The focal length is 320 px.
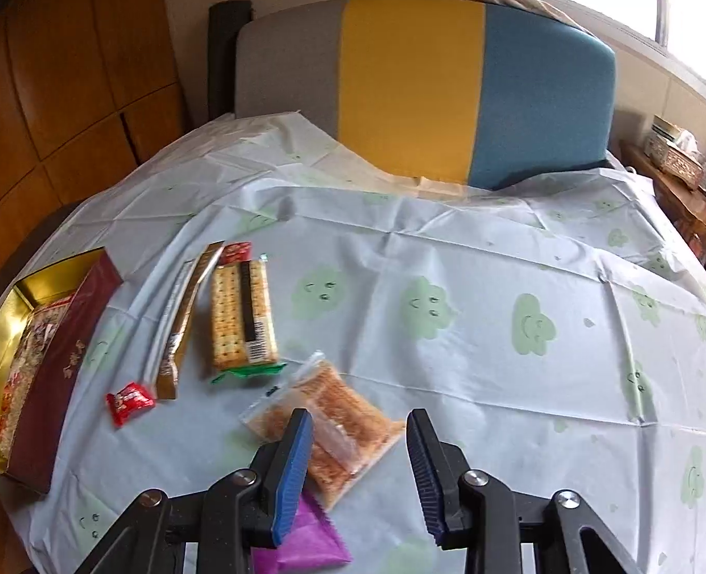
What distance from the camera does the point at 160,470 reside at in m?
0.166

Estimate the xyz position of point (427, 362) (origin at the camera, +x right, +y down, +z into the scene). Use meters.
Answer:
(0.055, 0.055, 0.226)

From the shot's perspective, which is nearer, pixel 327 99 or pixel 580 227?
pixel 580 227

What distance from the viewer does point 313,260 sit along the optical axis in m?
0.306

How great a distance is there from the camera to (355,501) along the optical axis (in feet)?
0.519

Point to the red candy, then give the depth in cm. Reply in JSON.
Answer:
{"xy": [129, 402], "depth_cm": 18.8}

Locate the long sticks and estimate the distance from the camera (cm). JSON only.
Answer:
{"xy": [185, 312], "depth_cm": 24.8}

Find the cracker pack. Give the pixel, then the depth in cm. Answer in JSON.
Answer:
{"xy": [244, 312], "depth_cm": 23.2}

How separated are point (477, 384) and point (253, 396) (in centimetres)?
16.3

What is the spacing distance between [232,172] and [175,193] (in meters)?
0.103

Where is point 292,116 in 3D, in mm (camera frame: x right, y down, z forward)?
(-160, -459, 753)

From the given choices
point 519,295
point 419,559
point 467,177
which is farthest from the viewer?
point 467,177

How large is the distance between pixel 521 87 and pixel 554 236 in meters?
0.546

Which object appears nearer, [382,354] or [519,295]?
[382,354]

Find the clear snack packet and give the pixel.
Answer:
(326, 432)

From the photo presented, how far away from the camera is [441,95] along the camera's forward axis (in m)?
0.691

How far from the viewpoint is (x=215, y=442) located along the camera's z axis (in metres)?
0.184

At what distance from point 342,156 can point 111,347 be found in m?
0.683

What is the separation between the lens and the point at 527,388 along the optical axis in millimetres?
205

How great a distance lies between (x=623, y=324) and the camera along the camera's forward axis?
237 millimetres

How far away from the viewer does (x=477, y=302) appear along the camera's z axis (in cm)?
26.4

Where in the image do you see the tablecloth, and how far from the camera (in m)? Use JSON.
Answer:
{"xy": [470, 292], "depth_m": 0.273}

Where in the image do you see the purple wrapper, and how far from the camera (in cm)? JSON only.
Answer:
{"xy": [309, 546], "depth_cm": 12.1}
